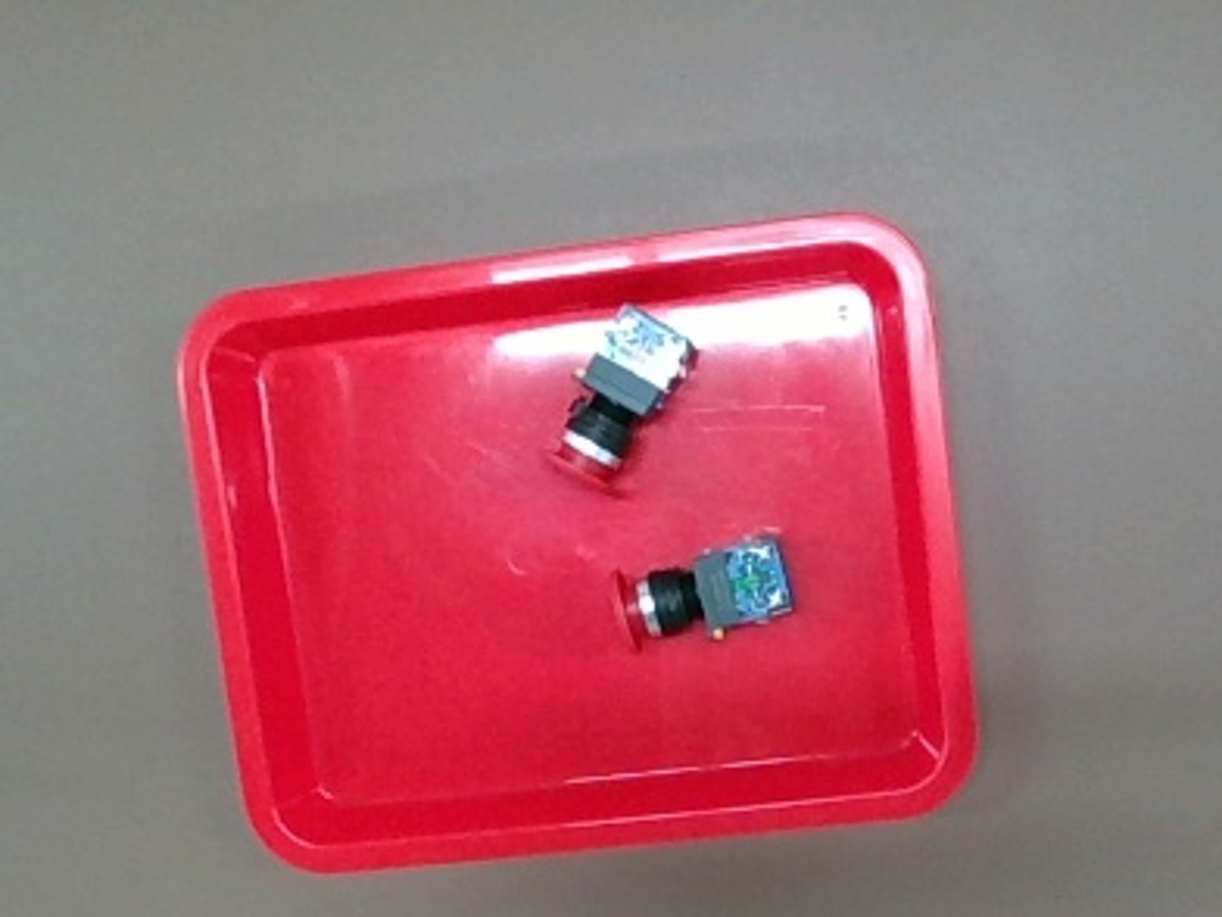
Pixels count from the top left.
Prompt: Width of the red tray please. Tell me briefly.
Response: The width of the red tray is 32.6 cm.

